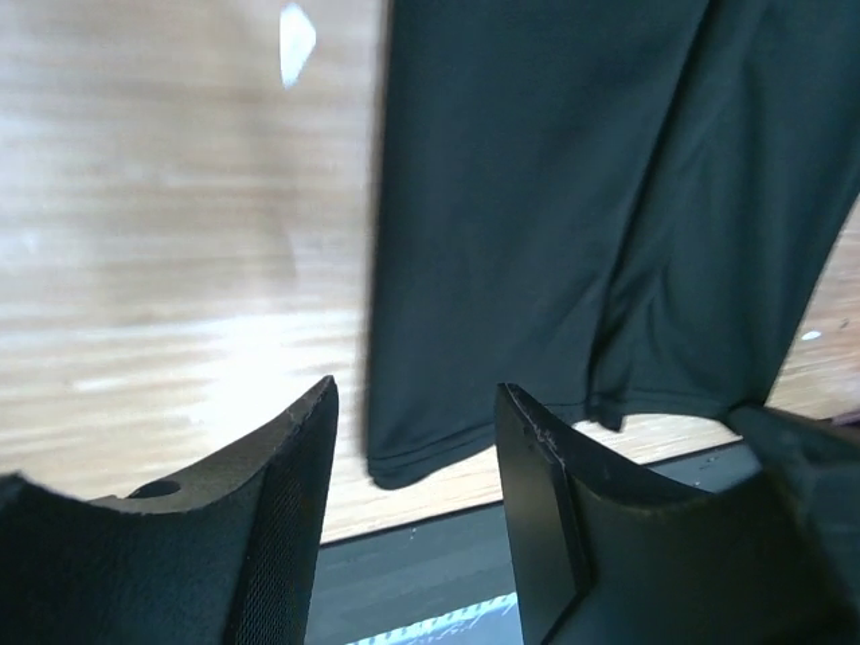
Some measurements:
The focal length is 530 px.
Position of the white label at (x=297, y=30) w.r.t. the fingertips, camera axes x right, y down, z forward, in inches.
(-1.2, -3.6, -0.7)

